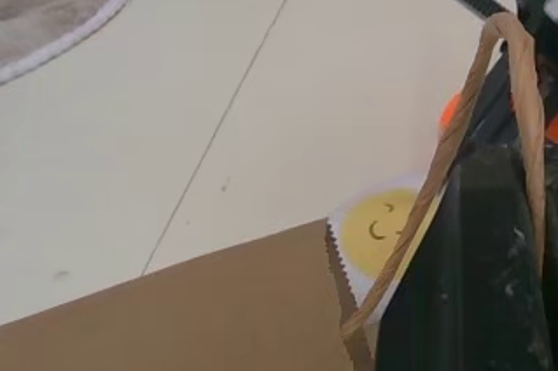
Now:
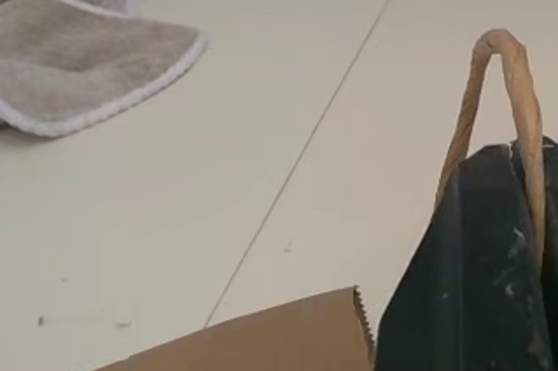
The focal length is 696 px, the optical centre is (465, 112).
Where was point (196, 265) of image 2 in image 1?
[134, 208]
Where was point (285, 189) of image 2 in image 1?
[223, 125]
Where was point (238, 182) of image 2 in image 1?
[174, 122]
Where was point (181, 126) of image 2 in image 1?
[113, 70]
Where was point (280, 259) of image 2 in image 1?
[219, 196]
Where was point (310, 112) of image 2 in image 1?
[246, 45]
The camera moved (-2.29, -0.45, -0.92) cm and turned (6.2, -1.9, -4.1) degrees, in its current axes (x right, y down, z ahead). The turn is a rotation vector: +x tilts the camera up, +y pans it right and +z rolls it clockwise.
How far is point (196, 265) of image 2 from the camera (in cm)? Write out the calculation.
Match in image 1: (134, 208)
Lens distortion: small
With the camera's turn undone = (134, 208) rotated by (-6.2, 1.9, 4.1) degrees = (147, 261)
Shift in x = 147 − 196 = -49 px
Pixels from centre = 147 − 465 = -318 px
Depth = (focal length × move right − pixels from centre × move ahead) / shift = (696 × (-2.29) − (-318) × (-0.92)) / (-49) = (-1593.84 − 292.56) / (-49) = -1886.4 / (-49) = 38.5 cm
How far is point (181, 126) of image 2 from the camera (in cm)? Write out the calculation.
Match in image 1: (113, 70)
Lens distortion: small
With the camera's turn undone = (113, 70) rotated by (-6.2, 1.9, 4.1) degrees = (144, 122)
Shift in x = 144 − 181 = -37 px
Pixels from centre = 144 − 465 = -321 px
Depth = (focal length × move right − pixels from centre × move ahead) / shift = (696 × (-2.29) − (-321) × (-0.92)) / (-37) = (-1593.84 − 295.32) / (-37) = -1889.16 / (-37) = 51.1 cm
